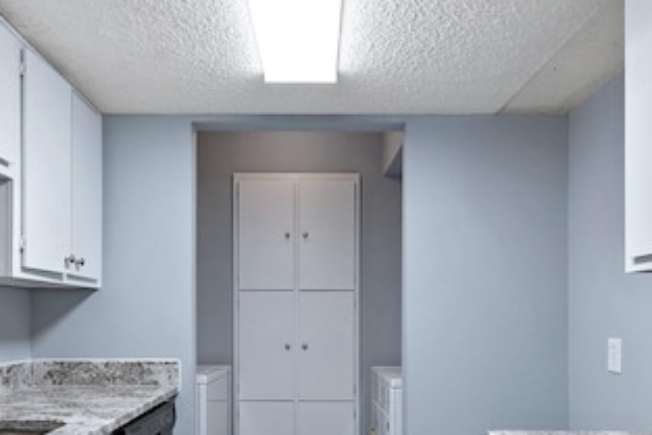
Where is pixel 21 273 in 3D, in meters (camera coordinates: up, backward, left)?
(-0.19, -2.01, 1.00)

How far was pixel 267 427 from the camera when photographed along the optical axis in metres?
3.71

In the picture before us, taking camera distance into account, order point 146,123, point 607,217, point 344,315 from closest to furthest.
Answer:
point 607,217, point 146,123, point 344,315

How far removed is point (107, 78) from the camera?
95.2 inches

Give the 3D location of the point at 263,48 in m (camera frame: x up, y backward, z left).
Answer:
(0.56, -2.18, 0.21)

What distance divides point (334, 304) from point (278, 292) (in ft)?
1.21

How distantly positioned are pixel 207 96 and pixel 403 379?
1.52m

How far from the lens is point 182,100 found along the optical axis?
8.70 feet

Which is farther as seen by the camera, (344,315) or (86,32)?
(344,315)

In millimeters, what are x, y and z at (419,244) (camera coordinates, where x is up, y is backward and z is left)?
(-135, -2742, -426)

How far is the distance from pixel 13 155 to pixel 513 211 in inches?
78.9

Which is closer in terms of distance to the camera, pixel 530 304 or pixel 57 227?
pixel 57 227

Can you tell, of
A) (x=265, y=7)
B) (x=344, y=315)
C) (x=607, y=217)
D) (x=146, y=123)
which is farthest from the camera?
(x=344, y=315)

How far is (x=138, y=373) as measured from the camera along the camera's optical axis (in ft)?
8.77

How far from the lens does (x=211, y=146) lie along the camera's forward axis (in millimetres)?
4119

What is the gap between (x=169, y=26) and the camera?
1.99 meters

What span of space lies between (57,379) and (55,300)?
0.35m

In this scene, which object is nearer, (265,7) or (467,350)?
(265,7)

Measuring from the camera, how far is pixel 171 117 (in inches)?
112

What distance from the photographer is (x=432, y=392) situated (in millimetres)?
2641

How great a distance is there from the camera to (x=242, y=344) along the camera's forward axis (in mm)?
3793

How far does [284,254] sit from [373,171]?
0.82m

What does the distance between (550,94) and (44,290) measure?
7.72ft
